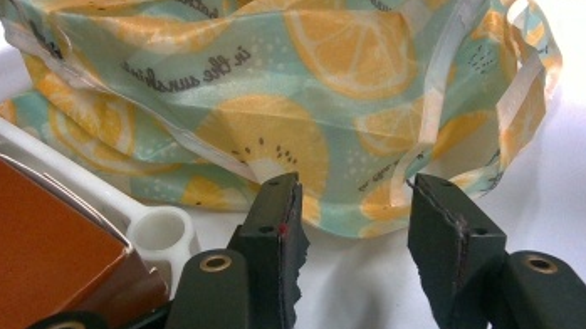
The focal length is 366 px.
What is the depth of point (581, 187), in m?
0.167
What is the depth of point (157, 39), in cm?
8.6
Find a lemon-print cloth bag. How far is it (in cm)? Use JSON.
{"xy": [302, 93], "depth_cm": 9.5}
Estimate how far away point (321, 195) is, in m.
0.104
